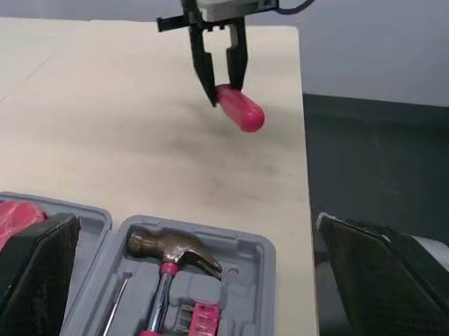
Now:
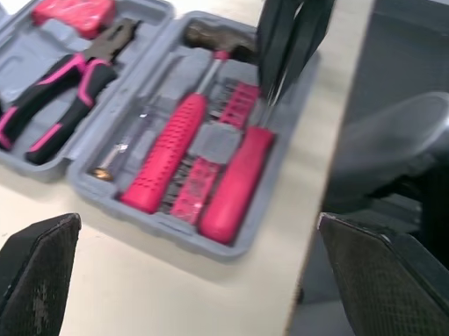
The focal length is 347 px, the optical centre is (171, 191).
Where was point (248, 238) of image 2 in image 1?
out of view
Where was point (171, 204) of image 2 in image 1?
out of view
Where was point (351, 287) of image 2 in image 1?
on the gripper
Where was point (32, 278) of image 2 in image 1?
on the gripper
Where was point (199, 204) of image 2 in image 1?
out of view
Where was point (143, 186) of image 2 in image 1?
out of view
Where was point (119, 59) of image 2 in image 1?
hidden
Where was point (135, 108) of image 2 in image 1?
out of view
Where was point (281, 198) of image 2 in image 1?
out of view
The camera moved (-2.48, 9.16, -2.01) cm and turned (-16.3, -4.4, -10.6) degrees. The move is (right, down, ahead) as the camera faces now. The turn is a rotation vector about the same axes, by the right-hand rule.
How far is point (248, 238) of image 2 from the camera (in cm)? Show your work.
Match in image 1: out of view, so can't triangulate
Depth ≈ 19.3 cm
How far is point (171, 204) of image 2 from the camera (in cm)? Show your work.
Match in image 1: out of view, so can't triangulate
Depth ≈ 21.4 cm
